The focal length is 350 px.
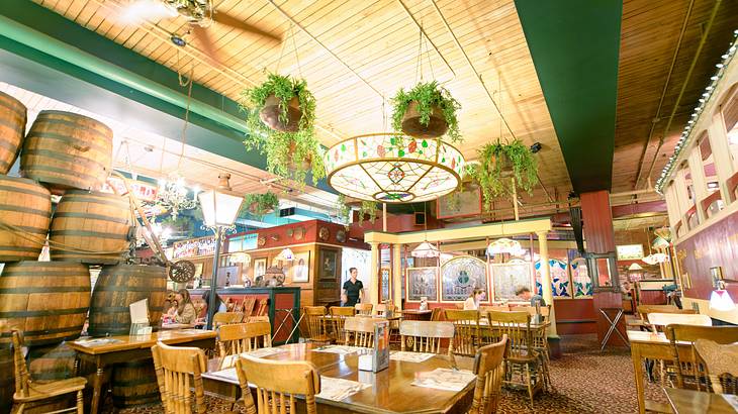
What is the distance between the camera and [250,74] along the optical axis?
15.8 feet

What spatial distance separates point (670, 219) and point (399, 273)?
243 inches

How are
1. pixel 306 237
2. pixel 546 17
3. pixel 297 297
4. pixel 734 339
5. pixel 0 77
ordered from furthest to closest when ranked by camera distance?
pixel 306 237, pixel 297 297, pixel 0 77, pixel 546 17, pixel 734 339

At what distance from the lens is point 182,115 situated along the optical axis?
5000 mm

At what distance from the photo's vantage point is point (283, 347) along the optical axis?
299 centimetres

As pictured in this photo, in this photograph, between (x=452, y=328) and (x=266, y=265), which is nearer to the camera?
(x=452, y=328)

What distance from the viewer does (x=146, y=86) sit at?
14.6 ft

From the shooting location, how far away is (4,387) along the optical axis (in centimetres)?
279

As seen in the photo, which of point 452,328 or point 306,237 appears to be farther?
point 306,237

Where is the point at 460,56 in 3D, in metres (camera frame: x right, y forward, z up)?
(1.13, 4.37, 1.87)

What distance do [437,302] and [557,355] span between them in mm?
3035

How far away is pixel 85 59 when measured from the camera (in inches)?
156

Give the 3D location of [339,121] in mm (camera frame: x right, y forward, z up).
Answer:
(-523, 6191, 1497)

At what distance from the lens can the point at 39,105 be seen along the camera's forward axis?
553cm

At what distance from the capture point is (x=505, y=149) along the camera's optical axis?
16.4 feet

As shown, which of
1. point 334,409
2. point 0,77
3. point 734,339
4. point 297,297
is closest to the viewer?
point 334,409

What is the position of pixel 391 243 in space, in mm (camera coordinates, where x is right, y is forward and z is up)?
(612, 9500, -992)

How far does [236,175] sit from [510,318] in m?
7.06

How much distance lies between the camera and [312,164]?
4898 millimetres

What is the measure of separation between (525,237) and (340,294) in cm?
602

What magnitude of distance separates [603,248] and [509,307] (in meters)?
3.04

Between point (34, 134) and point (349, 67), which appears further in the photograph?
point (349, 67)

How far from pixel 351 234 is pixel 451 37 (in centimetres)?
829
